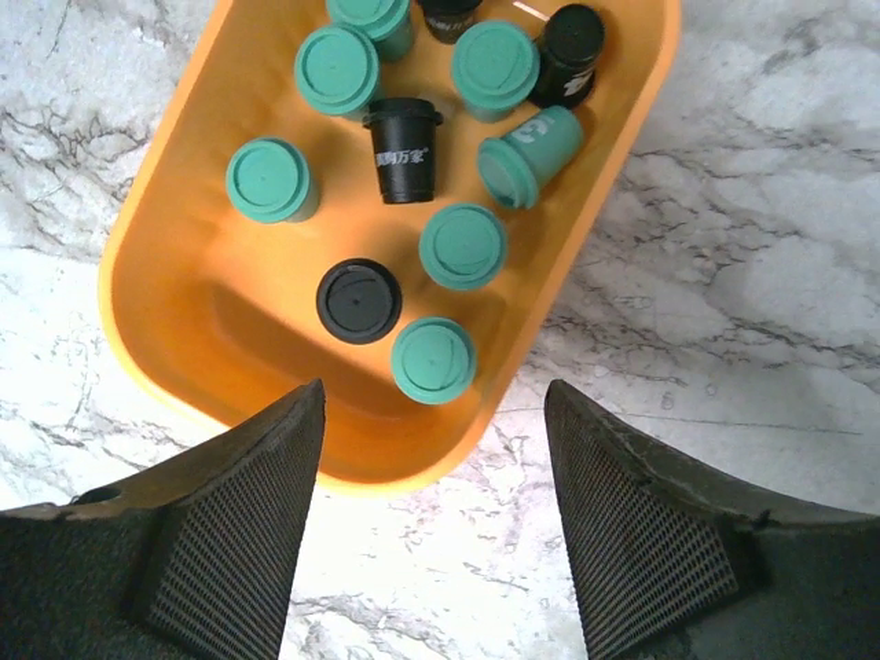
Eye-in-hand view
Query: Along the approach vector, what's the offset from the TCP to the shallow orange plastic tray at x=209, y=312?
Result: About 9.5 centimeters.
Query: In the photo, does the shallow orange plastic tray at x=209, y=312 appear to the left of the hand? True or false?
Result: True.
